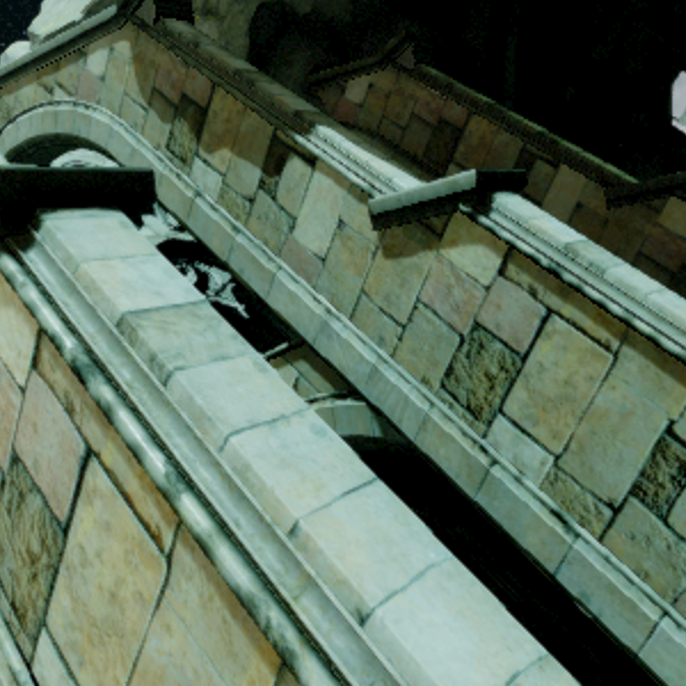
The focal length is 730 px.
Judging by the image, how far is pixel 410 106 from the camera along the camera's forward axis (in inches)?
556

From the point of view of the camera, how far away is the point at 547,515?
267 inches

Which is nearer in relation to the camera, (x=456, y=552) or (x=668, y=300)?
(x=668, y=300)

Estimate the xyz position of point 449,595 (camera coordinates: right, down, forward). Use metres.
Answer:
(0.38, 0.84, 2.67)

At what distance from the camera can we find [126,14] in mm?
10129

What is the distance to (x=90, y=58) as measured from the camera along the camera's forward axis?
438 inches

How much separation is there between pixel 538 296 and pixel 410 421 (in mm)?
2014

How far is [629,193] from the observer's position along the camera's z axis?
1124cm

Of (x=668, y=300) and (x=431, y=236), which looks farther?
(x=431, y=236)

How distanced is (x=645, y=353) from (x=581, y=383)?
0.66 m

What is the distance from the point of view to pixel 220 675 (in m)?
2.98

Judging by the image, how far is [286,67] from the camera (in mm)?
16042

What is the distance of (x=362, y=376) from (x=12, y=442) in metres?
4.45

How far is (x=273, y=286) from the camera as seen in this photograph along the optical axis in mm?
8844

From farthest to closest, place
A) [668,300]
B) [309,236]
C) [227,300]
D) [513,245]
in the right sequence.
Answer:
[227,300] > [309,236] > [513,245] > [668,300]

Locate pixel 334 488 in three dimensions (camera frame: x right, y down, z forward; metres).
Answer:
(-0.02, 0.52, 2.90)

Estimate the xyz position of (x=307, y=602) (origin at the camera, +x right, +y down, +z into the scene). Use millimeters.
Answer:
(-105, 841, 2647)

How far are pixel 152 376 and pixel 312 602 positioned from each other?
1139 millimetres

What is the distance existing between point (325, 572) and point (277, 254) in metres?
6.48

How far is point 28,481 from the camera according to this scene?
3.97 meters

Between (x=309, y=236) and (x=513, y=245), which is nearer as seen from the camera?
(x=513, y=245)

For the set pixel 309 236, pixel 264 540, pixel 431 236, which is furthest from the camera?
pixel 309 236

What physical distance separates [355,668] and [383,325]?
17.9 ft
